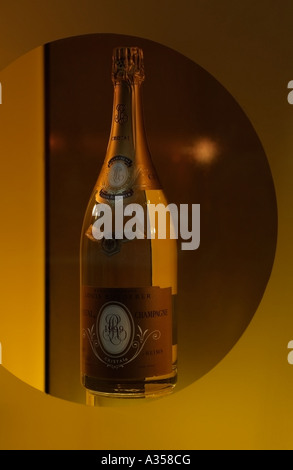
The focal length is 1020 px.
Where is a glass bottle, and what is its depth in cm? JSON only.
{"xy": [128, 257], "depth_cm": 117.9}
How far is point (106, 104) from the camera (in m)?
1.178
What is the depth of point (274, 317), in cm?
99.6
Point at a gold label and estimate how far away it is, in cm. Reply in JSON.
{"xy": [126, 332], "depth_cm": 106.4}
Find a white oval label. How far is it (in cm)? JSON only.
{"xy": [115, 329], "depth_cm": 106.7}
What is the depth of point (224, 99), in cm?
102.0
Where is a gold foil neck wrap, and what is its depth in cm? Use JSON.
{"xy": [127, 64], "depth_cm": 112.5}
